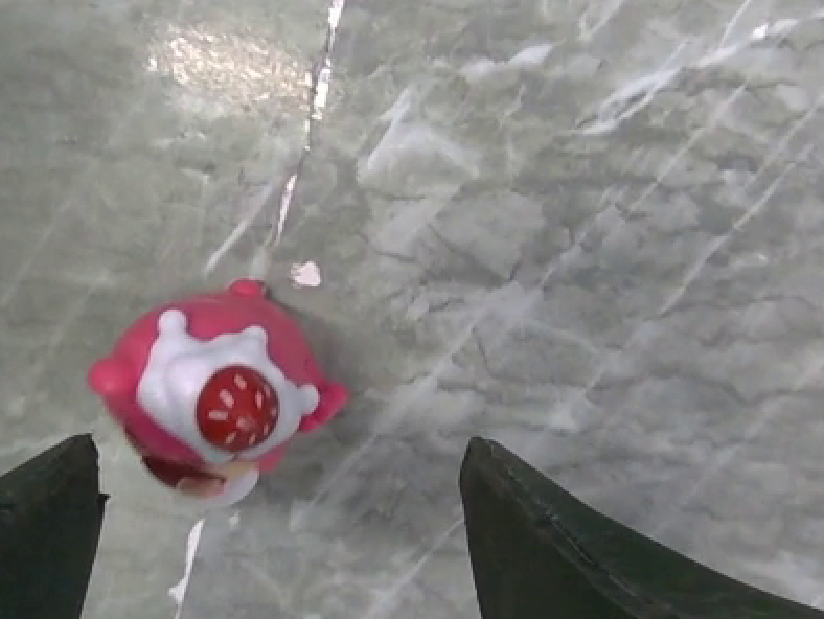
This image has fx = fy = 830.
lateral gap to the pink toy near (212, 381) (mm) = left: 9
